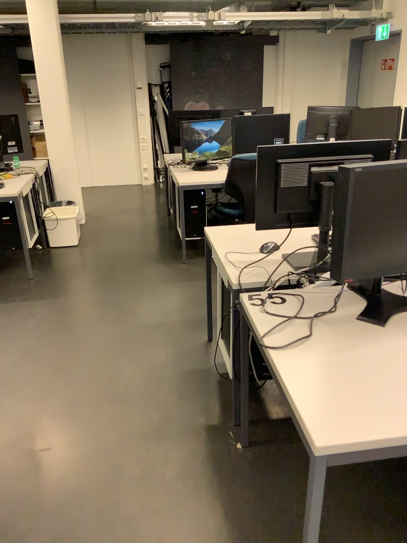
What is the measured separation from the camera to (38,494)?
5.79 feet

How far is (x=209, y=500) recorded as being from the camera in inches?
67.6

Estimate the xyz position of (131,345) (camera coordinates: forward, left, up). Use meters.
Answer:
(2.76, 0.44, -0.49)

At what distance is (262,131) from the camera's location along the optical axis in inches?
169

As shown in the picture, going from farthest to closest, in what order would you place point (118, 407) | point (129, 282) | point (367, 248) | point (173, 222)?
point (173, 222), point (129, 282), point (118, 407), point (367, 248)

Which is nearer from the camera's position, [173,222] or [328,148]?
[328,148]

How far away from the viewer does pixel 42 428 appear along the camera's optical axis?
2.11 metres

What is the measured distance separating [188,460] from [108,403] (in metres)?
0.57

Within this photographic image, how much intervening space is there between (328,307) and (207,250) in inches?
46.7

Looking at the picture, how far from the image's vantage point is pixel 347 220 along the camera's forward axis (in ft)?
4.56

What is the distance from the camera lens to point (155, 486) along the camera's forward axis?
1.78m

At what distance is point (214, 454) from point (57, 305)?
1819mm

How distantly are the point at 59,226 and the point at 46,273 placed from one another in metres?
0.84

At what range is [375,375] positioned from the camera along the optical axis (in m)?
1.23

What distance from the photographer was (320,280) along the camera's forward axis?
5.84 feet

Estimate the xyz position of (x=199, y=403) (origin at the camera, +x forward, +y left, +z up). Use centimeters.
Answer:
(225, 2, -69)

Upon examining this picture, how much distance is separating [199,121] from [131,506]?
10.8ft

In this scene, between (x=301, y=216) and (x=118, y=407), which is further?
(x=118, y=407)

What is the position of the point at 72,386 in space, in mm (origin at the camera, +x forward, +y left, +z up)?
(2396, 695, -641)

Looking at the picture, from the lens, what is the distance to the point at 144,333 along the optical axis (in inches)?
114

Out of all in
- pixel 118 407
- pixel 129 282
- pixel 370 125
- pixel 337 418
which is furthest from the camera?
pixel 370 125

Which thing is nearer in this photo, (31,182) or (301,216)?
(301,216)

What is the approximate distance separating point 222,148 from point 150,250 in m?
1.18
